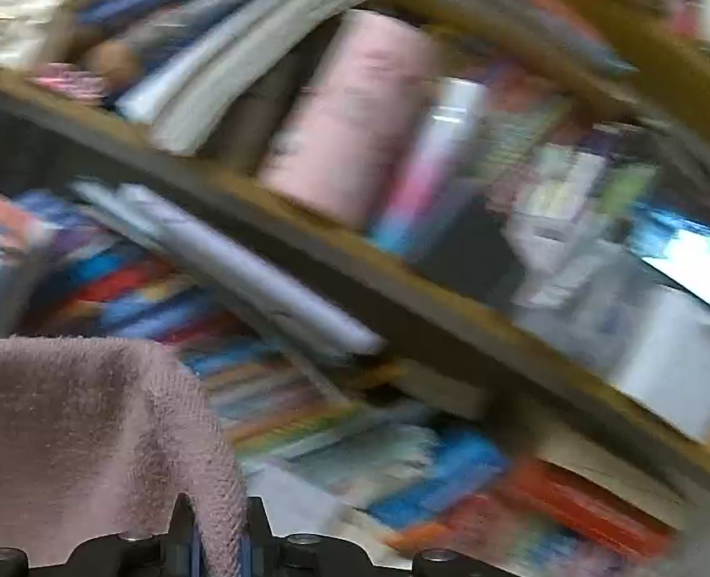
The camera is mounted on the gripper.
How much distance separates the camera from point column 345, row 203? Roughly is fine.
Close to 45 cm.
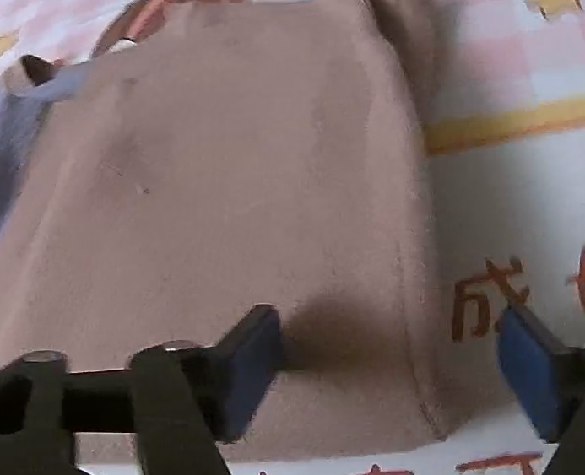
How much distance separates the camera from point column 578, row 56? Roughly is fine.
Close to 22 cm.
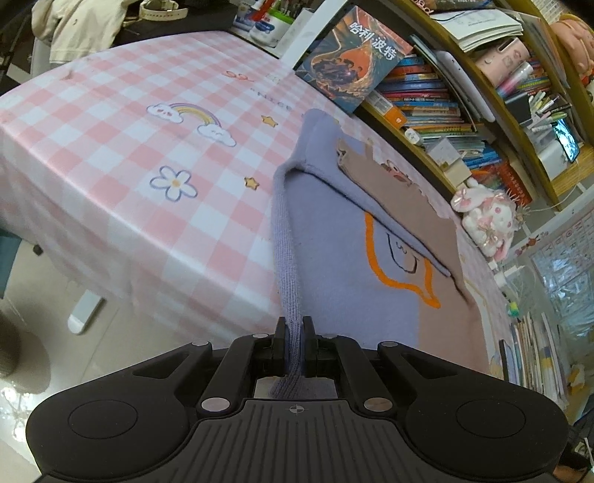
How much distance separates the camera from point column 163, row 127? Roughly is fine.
Close to 23 cm.
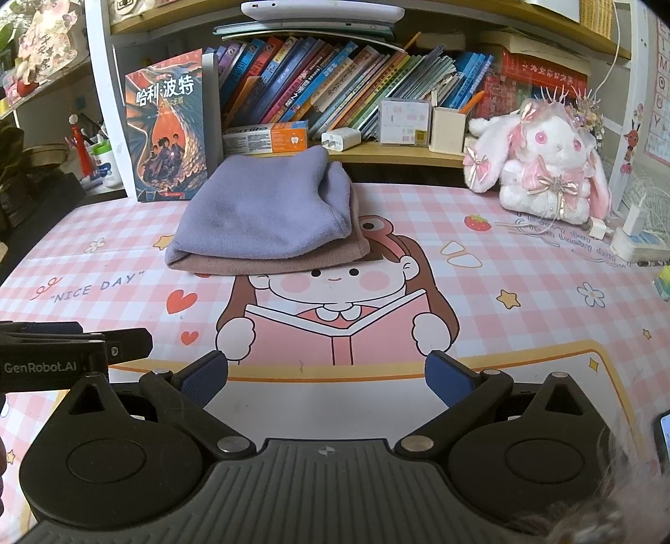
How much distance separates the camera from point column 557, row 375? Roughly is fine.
Close to 7 cm.
